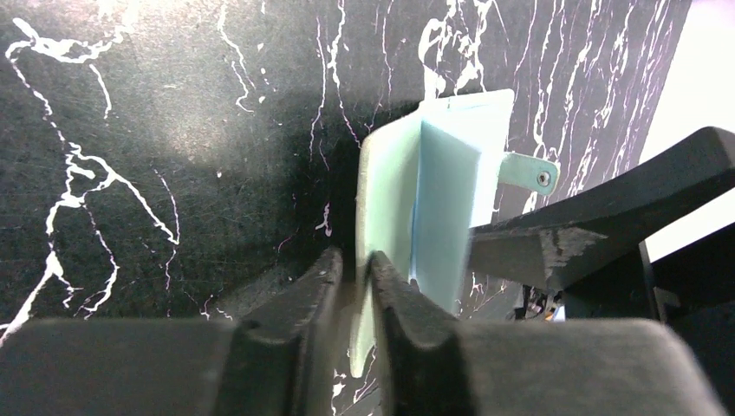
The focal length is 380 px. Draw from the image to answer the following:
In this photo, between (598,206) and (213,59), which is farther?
(598,206)

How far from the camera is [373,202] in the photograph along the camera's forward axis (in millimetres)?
141

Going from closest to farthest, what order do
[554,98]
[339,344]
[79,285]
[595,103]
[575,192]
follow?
1. [79,285]
2. [339,344]
3. [554,98]
4. [595,103]
5. [575,192]

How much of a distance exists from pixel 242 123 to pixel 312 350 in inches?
3.48

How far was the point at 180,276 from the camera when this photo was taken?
0.129 metres

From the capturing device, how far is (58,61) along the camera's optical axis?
9.0cm

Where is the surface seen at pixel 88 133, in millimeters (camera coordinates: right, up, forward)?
(-72, 21, 98)

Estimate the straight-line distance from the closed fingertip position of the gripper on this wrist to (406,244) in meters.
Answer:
0.039

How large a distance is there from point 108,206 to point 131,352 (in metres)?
0.093

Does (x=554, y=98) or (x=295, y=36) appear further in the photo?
(x=554, y=98)

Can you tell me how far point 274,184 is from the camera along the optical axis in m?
0.143

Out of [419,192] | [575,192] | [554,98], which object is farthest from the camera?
[575,192]

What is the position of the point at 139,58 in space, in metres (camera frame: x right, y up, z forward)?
(-0.060, 0.042, 0.101)

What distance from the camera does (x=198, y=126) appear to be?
0.383ft

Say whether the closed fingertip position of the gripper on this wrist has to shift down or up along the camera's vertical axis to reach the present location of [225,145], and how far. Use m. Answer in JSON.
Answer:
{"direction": "up", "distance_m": 0.040}

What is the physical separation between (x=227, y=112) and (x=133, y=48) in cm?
3.1

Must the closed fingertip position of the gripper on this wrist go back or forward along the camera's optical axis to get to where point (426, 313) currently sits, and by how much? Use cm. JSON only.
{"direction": "back", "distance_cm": 6.7}

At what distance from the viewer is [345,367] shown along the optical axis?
0.698 ft

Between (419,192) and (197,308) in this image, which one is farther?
(419,192)

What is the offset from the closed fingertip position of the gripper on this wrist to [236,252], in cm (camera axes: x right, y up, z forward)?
(-4.4, 0.2, -0.9)

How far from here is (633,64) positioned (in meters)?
0.399

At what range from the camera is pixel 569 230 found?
0.506ft

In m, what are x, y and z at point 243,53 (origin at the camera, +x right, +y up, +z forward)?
(-0.038, 0.051, 0.119)

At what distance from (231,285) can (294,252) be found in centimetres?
2.9

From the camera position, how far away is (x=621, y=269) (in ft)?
0.533

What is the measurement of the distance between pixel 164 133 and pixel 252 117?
0.095ft
